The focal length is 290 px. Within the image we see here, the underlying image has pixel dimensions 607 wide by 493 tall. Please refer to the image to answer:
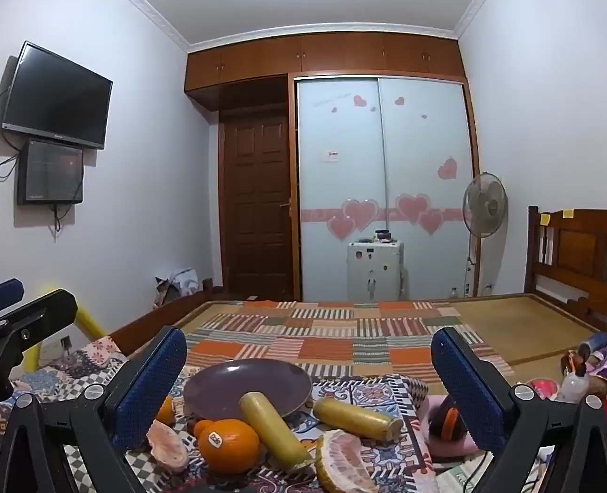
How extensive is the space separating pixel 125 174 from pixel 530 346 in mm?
2342

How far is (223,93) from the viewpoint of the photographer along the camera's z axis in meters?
2.473

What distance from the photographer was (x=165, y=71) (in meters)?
1.951

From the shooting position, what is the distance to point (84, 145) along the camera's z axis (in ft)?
3.809

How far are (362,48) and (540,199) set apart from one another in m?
1.860

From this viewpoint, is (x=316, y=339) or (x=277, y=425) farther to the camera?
(x=316, y=339)

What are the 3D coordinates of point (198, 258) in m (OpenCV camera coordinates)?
(-1.031, 0.119, 2.744)

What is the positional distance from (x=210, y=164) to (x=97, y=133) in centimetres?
175.8

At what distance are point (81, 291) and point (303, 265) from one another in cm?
165.2

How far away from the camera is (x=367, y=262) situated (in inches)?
75.23

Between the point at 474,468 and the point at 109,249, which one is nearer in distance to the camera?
the point at 474,468

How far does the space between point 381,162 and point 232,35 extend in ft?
5.978

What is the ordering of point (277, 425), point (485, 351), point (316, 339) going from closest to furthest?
point (277, 425) < point (485, 351) < point (316, 339)

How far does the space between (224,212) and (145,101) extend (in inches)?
58.72

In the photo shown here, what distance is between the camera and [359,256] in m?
1.930

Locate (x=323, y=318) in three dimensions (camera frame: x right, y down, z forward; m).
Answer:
(0.088, 0.325, 1.296)

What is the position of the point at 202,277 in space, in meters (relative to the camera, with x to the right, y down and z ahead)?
(-1.016, 0.310, 2.804)

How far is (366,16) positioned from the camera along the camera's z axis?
1889mm

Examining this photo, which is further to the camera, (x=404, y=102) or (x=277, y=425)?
(x=404, y=102)

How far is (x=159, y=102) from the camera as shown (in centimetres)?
194.8

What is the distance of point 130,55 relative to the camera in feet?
4.812

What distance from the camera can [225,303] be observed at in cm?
154.9

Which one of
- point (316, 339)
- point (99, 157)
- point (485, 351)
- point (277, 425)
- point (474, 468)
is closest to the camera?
point (277, 425)
